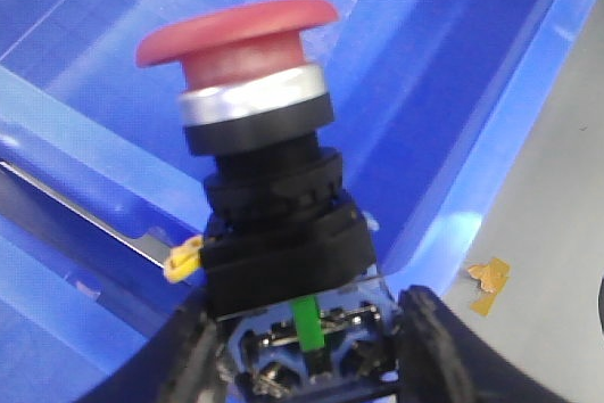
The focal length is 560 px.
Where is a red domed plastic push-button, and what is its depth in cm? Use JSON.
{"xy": [246, 42], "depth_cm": 9.8}
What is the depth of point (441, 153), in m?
0.390
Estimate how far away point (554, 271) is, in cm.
119.1
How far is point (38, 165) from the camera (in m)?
0.212
